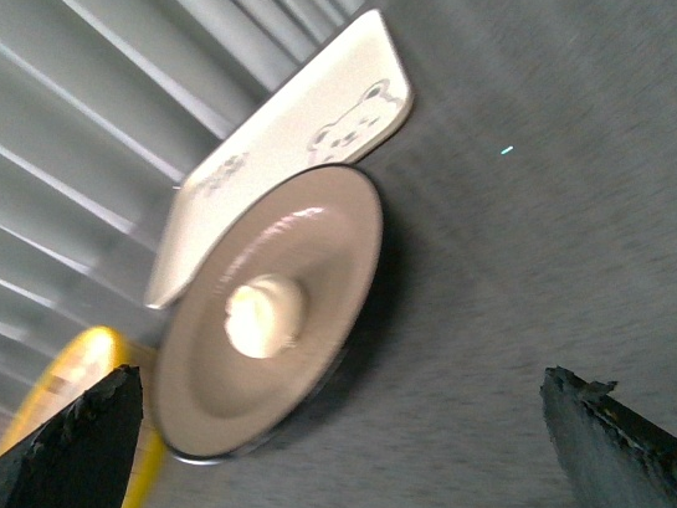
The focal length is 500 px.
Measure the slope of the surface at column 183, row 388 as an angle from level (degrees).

Roughly 26 degrees.

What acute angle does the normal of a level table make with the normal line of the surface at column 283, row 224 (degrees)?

Roughly 31 degrees.

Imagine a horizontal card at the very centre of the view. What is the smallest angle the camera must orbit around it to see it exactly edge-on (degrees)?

Roughly 33 degrees.

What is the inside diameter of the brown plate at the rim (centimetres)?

Roughly 20 cm.

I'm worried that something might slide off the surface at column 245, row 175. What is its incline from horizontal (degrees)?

Roughly 1 degree.

